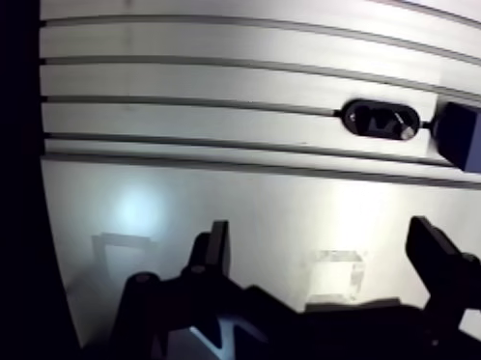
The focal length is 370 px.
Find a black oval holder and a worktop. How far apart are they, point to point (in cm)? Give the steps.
Black oval holder: at (381, 121), depth ≈ 43.3 cm
Worktop: at (234, 59), depth ≈ 41.4 cm
Gap in the image plane ≈ 19.2 cm
Depth gap = 43.3 - 41.4 = 1.9 cm
Straight-line distance = √(gap in the image plane² + depth gap²) = √(19.2² + 1.9²) = 19.3 cm
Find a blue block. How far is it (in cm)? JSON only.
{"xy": [471, 136], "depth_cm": 38.5}
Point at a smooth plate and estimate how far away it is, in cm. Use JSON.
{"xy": [264, 211], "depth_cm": 47.9}
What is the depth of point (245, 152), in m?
0.460
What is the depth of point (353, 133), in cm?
44.2
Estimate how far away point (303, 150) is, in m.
0.464
